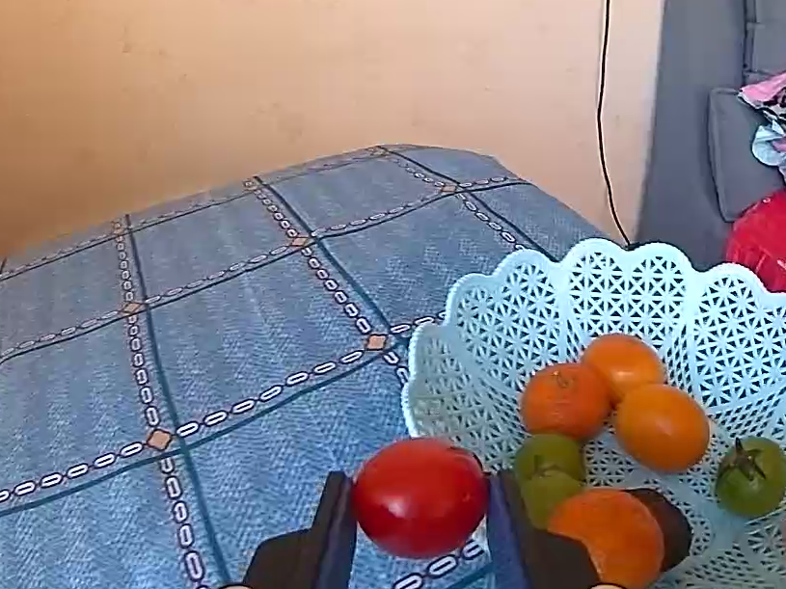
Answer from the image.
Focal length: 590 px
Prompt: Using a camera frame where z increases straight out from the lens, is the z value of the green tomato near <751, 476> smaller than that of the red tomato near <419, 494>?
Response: no

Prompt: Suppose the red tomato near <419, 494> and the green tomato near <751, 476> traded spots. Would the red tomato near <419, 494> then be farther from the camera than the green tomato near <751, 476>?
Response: yes

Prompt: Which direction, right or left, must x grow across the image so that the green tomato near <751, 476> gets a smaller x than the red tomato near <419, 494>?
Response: left

